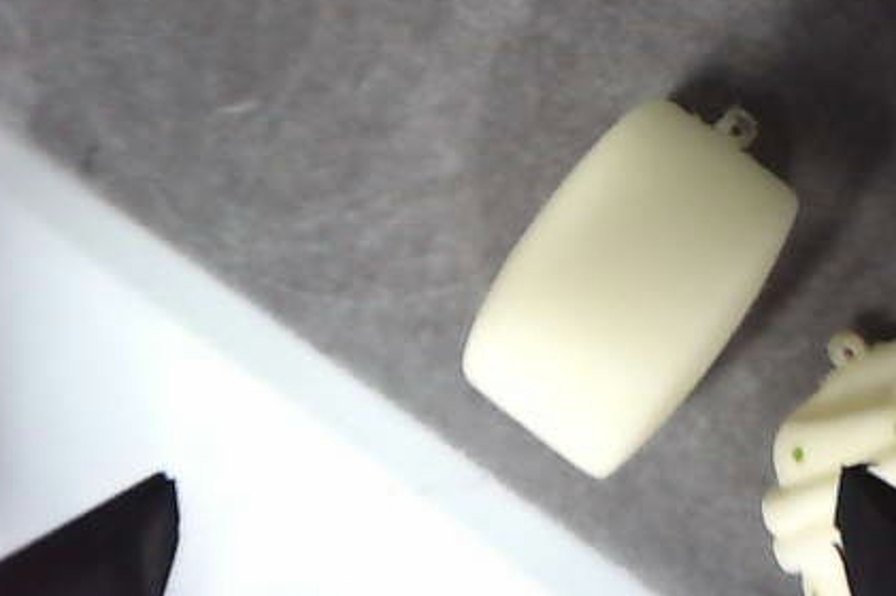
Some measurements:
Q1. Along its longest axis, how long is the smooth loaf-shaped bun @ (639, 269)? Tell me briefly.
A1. Roughly 6.7 centimetres.

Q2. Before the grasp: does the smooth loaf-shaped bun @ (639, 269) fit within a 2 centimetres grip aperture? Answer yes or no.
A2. no

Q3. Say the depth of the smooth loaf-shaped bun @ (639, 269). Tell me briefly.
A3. Estimated at 14.9 centimetres.

